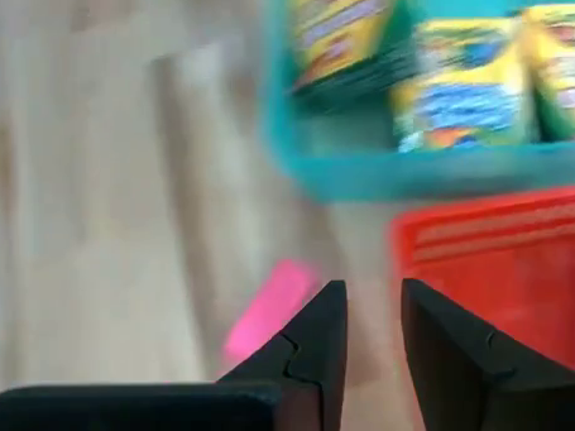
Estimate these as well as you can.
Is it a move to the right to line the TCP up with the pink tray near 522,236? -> yes
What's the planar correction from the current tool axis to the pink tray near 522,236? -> right by 8.3 cm, down by 2.3 cm
